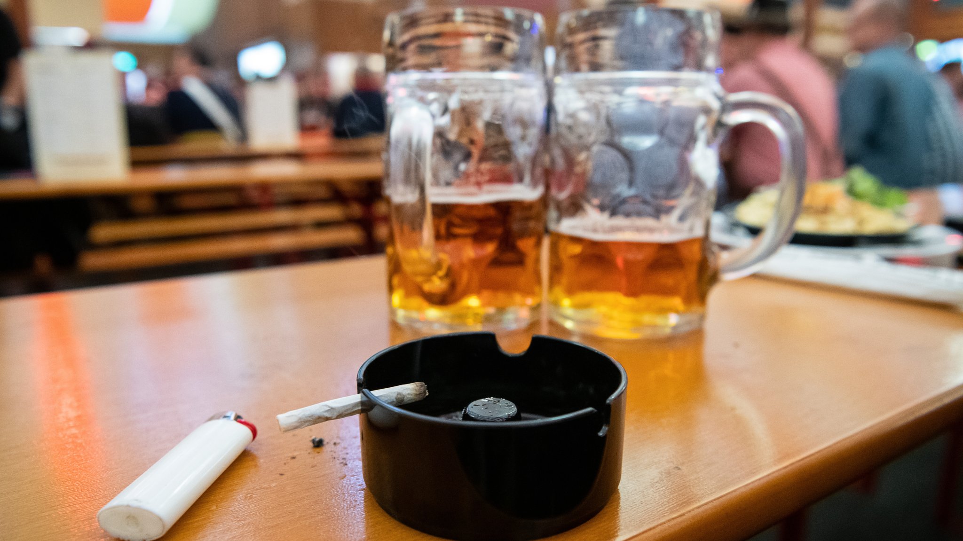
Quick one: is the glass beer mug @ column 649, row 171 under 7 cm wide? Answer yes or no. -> no
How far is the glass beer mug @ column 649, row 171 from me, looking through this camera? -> 55.7 cm
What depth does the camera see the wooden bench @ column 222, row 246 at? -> 178.6 cm
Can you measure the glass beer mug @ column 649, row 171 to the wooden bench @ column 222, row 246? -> 137.6 cm
